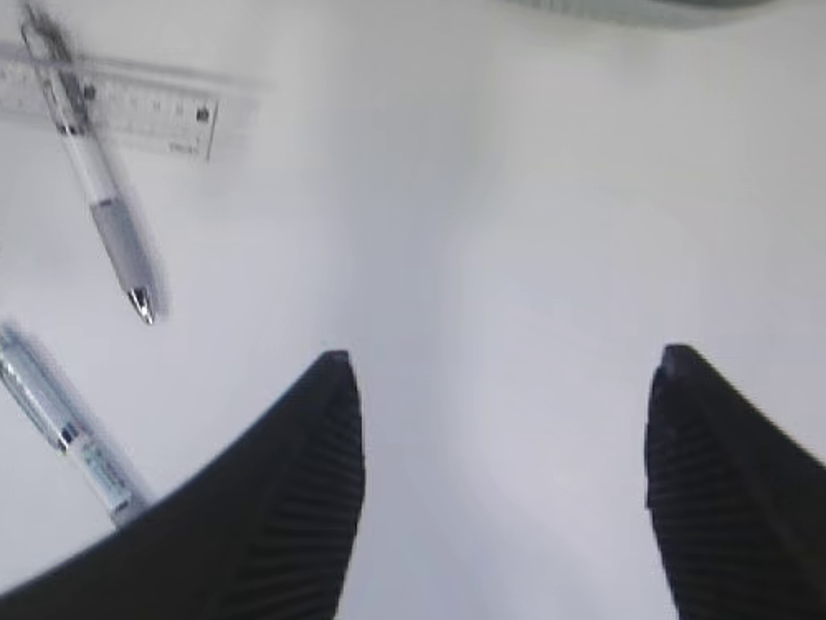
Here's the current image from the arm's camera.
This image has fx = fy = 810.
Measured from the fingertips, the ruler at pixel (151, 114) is 11.0 in away.
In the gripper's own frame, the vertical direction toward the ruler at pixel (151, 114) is down.
